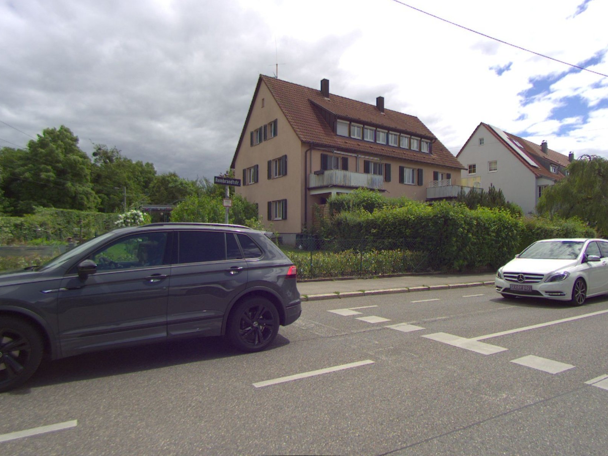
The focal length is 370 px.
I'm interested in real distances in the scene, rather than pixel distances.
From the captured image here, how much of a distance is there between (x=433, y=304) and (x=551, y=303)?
8.95 ft

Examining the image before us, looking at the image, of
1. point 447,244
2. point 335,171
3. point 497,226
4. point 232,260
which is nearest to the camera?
point 232,260

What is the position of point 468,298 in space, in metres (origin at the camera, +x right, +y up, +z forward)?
(3.99, -1.64, 9.02)

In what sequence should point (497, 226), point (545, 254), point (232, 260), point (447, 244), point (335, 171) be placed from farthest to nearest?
point (335, 171)
point (497, 226)
point (447, 244)
point (545, 254)
point (232, 260)

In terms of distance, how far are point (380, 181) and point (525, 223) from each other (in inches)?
352

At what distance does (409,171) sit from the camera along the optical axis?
3043 centimetres

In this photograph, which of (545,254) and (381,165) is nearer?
(545,254)

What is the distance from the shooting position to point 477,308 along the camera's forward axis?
25.5 feet

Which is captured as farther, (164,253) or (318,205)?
(318,205)

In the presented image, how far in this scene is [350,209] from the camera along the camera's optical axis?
61.7 ft

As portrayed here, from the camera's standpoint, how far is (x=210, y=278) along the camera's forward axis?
4584 mm

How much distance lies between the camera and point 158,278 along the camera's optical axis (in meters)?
4.35

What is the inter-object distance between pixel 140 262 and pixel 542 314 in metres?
7.02

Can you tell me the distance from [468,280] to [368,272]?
11.2 ft

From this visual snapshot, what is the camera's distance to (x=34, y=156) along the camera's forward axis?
6194 cm

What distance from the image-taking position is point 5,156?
205ft

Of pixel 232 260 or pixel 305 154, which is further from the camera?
pixel 305 154

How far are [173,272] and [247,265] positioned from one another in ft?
3.12

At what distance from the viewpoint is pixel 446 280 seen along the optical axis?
40.5 ft

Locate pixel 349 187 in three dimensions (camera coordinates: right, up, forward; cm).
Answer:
(278, 241, 2294)

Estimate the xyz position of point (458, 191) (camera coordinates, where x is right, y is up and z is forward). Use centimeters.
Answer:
(1074, 245, 2594)

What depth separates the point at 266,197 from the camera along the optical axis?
2724 cm

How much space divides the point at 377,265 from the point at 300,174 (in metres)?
11.3
